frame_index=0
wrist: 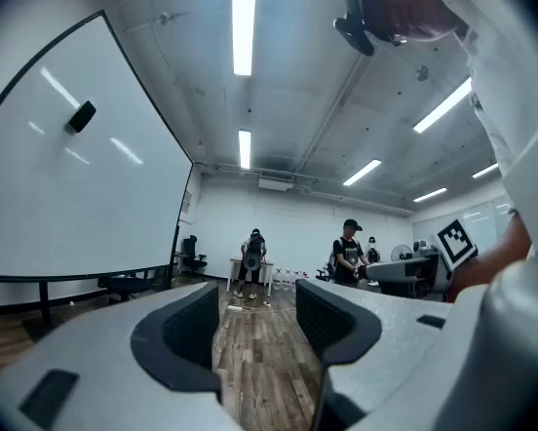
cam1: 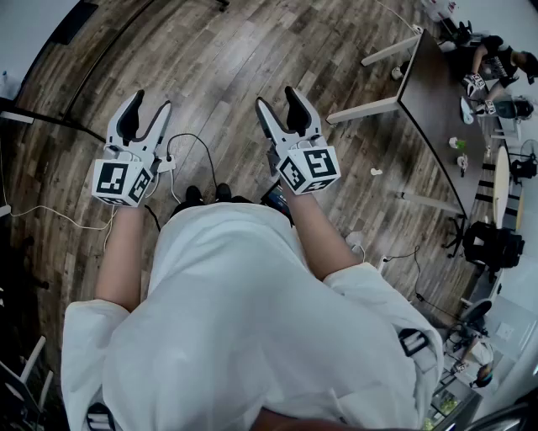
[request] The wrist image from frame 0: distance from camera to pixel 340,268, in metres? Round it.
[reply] 2.0
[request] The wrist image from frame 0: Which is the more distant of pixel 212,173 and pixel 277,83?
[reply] pixel 212,173
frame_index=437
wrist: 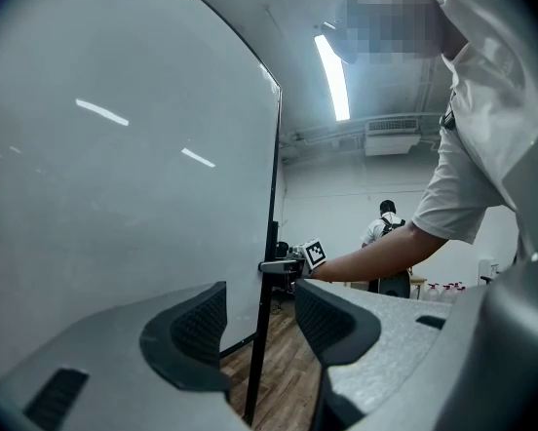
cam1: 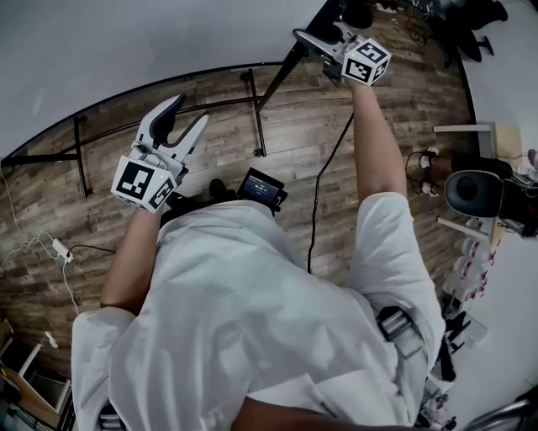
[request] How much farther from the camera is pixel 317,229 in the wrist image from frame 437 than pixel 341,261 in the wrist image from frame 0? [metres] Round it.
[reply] 1.2
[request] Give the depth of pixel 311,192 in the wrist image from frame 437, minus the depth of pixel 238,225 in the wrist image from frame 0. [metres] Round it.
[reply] -1.3
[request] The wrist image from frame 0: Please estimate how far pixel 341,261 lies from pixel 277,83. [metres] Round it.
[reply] 3.0
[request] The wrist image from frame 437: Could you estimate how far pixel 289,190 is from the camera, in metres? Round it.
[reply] 3.7
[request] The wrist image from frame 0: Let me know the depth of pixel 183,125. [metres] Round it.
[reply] 2.5
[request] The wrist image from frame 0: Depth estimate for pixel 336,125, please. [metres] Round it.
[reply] 2.9
